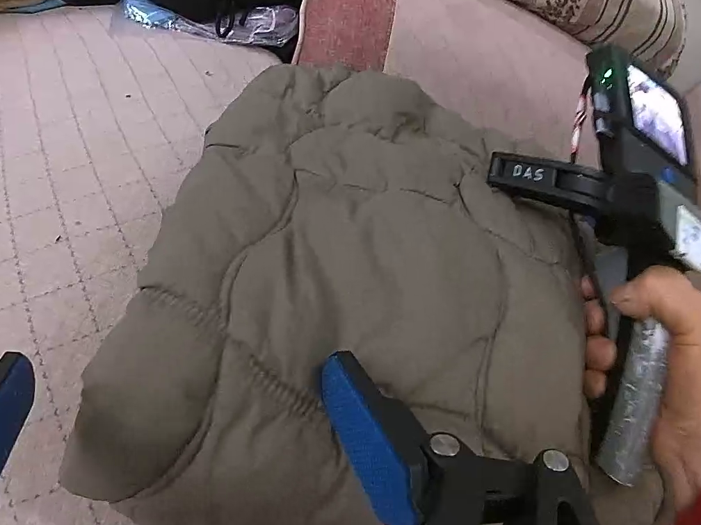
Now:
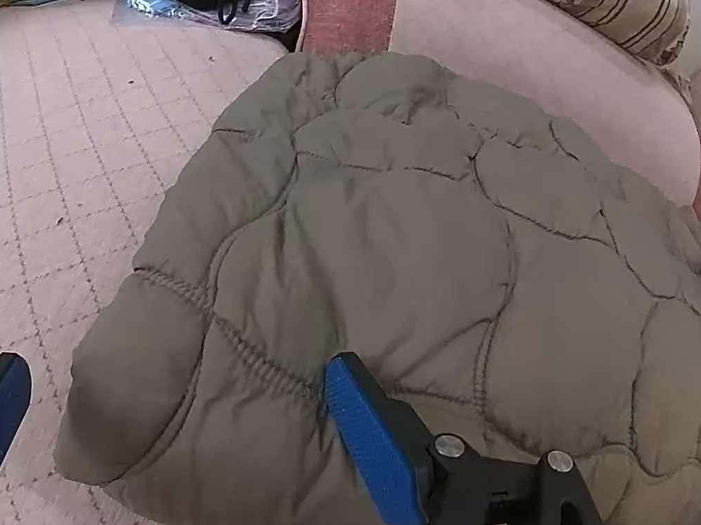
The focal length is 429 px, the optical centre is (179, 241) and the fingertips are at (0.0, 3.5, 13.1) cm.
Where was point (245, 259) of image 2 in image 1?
[257, 280]
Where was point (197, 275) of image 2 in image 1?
[208, 295]
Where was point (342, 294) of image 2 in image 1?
[350, 316]
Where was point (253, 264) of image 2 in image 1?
[265, 285]
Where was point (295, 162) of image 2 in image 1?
[295, 180]
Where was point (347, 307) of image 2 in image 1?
[355, 330]
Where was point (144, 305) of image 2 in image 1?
[155, 326]
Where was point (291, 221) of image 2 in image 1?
[299, 242]
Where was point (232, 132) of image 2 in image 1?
[227, 147]
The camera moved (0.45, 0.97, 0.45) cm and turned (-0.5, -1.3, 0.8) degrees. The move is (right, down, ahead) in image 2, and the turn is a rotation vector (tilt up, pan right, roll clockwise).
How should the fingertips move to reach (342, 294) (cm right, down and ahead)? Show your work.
Same point in image 1: (350, 316)
Lens distortion: too large to triangulate
Depth ≈ 14.0 cm
Right of the camera ≈ 5.6 cm
Down from the camera ≈ 1.8 cm
Offset = (right, down, depth) - fingertips = (5.6, 1.8, 14.0) - (0.0, 3.5, 13.1) = (5.6, -1.7, 0.9) cm
Would closing now pinch that exact spot? no
